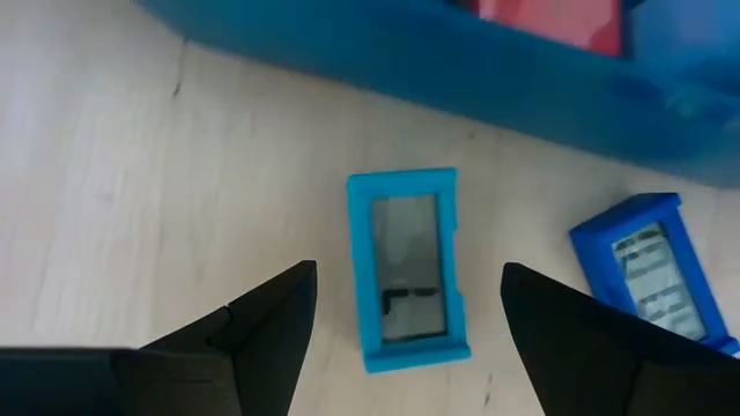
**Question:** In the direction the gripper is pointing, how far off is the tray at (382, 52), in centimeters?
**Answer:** Roughly 0.7 centimeters ahead of the tips.

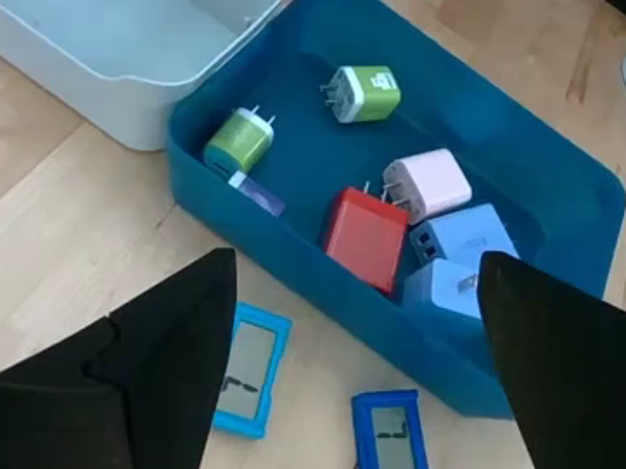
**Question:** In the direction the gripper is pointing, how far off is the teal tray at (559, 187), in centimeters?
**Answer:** Roughly 27.9 centimeters ahead of the tips.

